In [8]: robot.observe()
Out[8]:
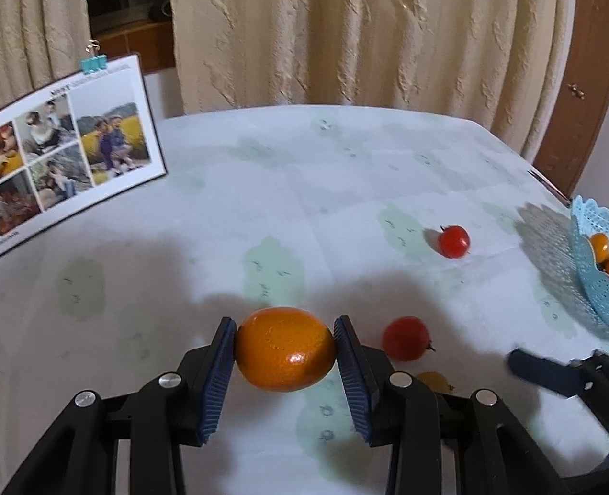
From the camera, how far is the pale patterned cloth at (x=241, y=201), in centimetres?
26.2 cm

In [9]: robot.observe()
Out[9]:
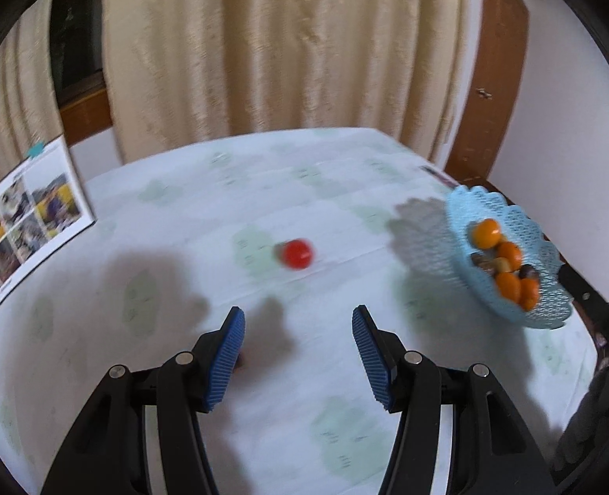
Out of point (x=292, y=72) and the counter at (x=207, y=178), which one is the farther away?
point (x=292, y=72)

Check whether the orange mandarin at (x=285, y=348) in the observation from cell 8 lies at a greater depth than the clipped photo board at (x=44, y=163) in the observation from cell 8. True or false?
false

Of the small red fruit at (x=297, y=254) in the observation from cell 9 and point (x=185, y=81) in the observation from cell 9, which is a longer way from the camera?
point (x=185, y=81) in the observation from cell 9

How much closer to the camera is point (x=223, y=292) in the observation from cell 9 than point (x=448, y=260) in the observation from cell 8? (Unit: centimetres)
3.2 cm

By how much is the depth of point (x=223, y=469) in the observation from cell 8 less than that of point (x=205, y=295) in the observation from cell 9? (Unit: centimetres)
8.0 cm

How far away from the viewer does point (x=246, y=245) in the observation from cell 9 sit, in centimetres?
23.7 cm

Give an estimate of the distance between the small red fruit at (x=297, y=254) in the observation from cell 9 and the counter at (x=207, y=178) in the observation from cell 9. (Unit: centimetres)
20.0 cm

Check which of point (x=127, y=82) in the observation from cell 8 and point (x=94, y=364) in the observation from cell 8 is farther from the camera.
point (x=127, y=82) in the observation from cell 8

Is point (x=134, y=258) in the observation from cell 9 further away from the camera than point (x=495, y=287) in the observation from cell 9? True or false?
true

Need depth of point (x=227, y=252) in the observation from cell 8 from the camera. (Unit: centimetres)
21.9 cm

